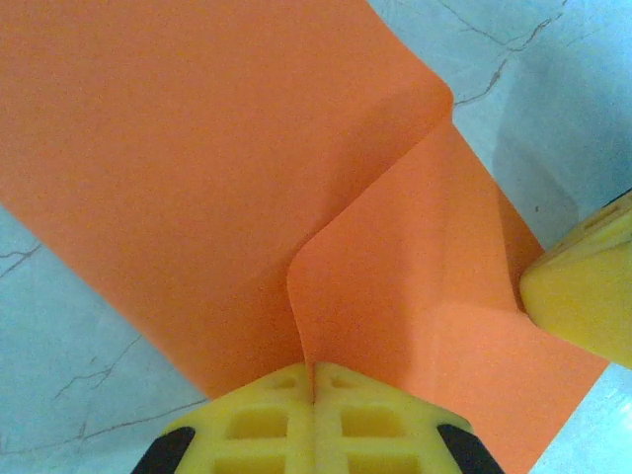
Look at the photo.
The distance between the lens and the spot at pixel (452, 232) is 107 millimeters.
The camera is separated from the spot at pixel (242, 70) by 90 millimeters.
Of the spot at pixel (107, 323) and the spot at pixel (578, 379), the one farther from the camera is the spot at pixel (578, 379).
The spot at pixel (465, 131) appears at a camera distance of 109 millimeters.
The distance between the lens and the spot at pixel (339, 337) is 97 millimeters.
